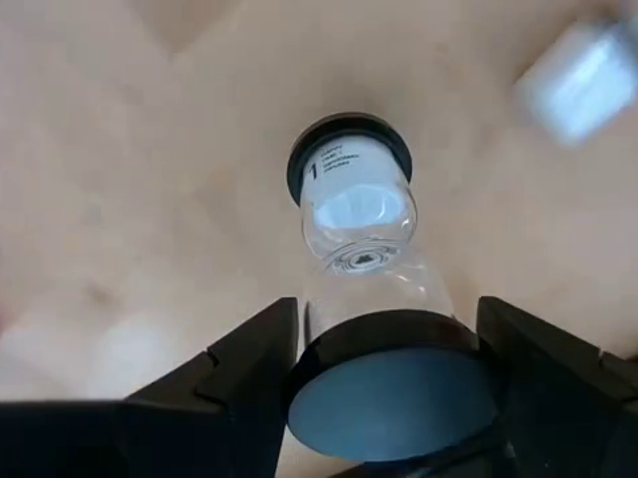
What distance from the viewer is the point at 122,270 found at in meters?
0.228

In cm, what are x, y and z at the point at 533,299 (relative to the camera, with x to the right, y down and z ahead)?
(12.6, 3.5, 24.4)

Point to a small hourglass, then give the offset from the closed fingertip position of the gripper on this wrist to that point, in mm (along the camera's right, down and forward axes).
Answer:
(356, 226), offset (-5, -23, 27)

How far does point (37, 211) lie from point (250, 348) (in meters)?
0.179

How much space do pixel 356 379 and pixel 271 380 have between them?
1.6 cm

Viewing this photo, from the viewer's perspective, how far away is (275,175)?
198mm

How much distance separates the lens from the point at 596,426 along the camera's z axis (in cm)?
6.0

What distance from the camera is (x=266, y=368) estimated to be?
0.078 m

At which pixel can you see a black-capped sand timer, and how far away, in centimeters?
(350, 186), 14.2 centimeters

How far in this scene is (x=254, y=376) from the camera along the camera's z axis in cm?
7.2

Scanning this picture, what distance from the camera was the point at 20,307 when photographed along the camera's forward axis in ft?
0.791

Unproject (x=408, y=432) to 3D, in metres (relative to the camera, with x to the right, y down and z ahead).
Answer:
(0.019, 0.042, 0.092)

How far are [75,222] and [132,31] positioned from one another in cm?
9.6

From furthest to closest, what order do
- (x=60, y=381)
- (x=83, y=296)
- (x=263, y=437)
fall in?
(x=60, y=381)
(x=83, y=296)
(x=263, y=437)

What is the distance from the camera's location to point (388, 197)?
5.50 inches

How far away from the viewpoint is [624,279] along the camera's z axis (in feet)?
0.777

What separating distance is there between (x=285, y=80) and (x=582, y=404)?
0.152m

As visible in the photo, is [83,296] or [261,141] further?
[83,296]

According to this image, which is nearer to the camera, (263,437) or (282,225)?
(263,437)
